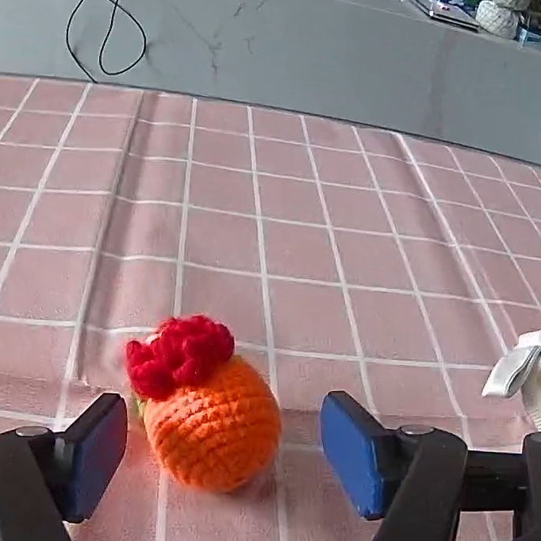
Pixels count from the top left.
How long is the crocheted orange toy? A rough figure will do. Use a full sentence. Measured along its longest side, the crocheted orange toy is about 58 millimeters.
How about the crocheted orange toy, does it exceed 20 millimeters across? yes
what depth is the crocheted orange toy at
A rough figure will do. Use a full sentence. The estimated depth of the crocheted orange toy from the camera is 163 millimeters.
